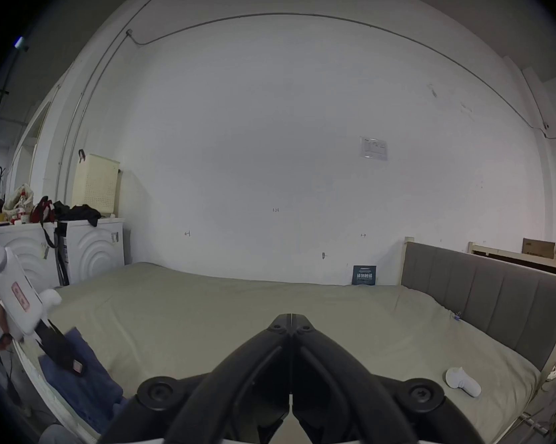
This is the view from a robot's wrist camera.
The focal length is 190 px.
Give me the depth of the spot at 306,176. 1223 millimetres.
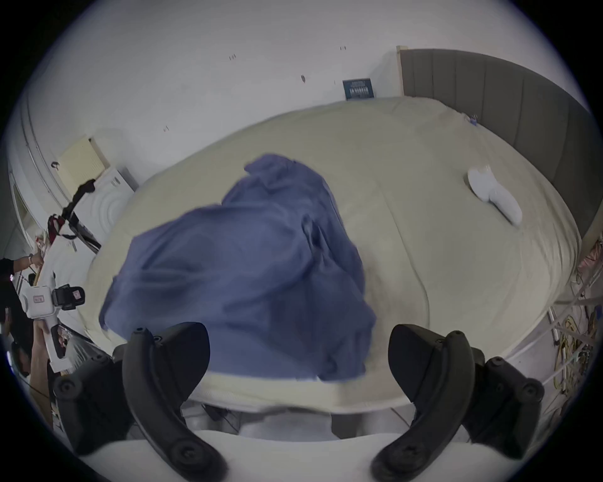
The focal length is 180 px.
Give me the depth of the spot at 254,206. 304 millimetres.
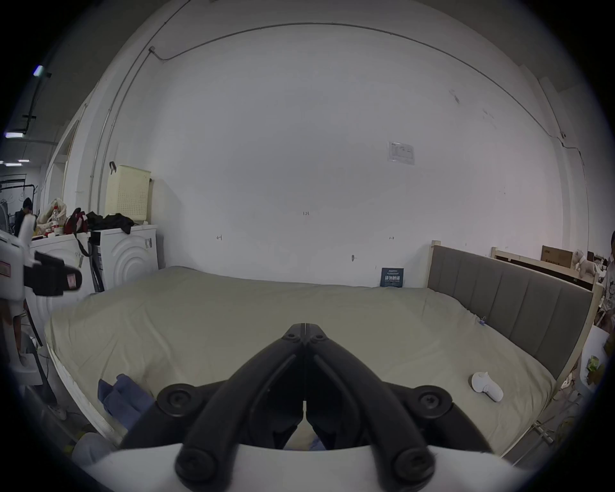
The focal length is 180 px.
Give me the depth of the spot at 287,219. 1205 millimetres.
